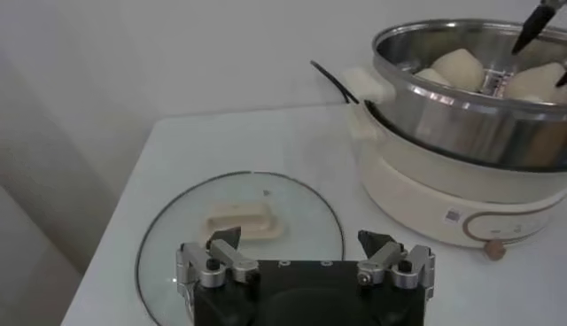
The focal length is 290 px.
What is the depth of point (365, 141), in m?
0.39
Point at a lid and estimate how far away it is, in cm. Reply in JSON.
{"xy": [307, 240], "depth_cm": 40.8}
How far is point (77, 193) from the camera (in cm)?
75.9
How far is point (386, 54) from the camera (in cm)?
42.2
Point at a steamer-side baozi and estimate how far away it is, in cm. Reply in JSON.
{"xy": [457, 65], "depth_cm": 40.9}
